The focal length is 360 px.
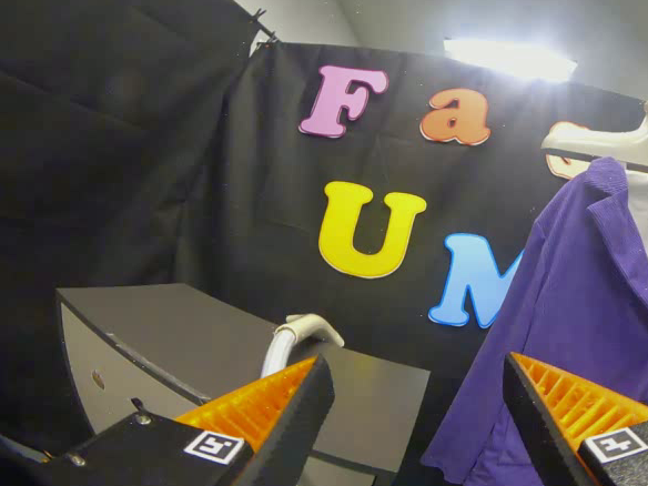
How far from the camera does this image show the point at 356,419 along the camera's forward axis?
0.375 metres

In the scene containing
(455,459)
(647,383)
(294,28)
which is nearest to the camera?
(647,383)

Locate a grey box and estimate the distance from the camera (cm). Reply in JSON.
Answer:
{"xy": [185, 342], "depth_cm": 49.2}

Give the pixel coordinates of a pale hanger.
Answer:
(646,148)

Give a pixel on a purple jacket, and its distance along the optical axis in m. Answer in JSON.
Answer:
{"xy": [618, 314], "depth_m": 0.342}

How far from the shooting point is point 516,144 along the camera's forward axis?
97.8cm

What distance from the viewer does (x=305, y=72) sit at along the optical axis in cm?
118.3

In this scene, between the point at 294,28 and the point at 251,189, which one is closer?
the point at 251,189

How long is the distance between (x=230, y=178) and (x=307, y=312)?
53.5cm

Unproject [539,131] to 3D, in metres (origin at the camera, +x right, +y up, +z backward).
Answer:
(0.678, 0.407, -0.961)

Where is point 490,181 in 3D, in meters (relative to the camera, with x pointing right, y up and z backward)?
(0.496, 0.209, -0.991)

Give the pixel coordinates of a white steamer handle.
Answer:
[302, 333]

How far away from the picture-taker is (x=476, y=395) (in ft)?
1.399

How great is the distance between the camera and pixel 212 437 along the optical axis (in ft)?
0.276

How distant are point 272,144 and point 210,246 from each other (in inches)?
16.86

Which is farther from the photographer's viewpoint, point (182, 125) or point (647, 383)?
point (182, 125)

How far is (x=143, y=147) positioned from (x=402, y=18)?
250.5 cm

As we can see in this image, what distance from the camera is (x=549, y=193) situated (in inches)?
36.14

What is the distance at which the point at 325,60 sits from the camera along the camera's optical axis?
1.178 m

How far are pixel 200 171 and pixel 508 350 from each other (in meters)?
1.095

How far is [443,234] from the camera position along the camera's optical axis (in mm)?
1024
